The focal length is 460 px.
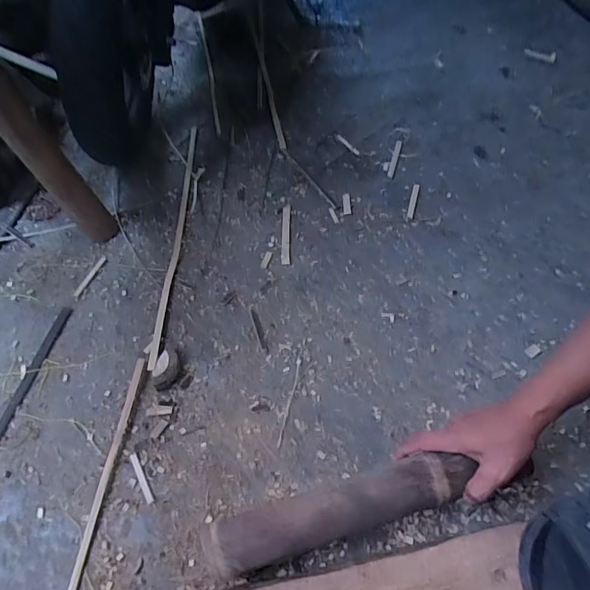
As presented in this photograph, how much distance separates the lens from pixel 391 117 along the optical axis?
974 millimetres

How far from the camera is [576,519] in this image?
0.469 meters

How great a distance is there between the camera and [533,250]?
78.9cm

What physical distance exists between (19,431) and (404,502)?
0.549m

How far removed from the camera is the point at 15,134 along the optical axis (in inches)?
26.07

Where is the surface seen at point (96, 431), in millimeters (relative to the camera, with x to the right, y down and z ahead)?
(-286, 196, 661)

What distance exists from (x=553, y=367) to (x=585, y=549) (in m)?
0.182

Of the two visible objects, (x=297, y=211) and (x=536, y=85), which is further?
(x=536, y=85)

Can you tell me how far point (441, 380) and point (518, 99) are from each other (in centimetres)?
72.5

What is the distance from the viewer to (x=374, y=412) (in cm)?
64.8

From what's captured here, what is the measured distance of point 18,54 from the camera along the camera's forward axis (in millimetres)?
1111

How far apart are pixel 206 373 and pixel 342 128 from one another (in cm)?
63.2

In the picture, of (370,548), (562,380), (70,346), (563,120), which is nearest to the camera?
(562,380)

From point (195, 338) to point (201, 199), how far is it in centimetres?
31.5

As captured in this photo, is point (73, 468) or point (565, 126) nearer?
point (73, 468)

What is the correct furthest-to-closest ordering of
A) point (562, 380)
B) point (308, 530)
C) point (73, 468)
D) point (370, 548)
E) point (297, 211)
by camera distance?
1. point (297, 211)
2. point (73, 468)
3. point (370, 548)
4. point (308, 530)
5. point (562, 380)

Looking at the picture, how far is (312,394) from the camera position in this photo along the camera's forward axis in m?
0.667

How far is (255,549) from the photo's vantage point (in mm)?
494

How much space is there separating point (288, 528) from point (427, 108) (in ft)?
2.921

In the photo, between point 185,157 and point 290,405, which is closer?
point 290,405

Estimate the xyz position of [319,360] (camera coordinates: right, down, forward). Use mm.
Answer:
(38, 100, 700)

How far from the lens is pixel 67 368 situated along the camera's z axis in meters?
0.722

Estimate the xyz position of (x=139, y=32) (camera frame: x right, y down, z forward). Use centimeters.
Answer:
(-28.2, -47.6, 83.4)
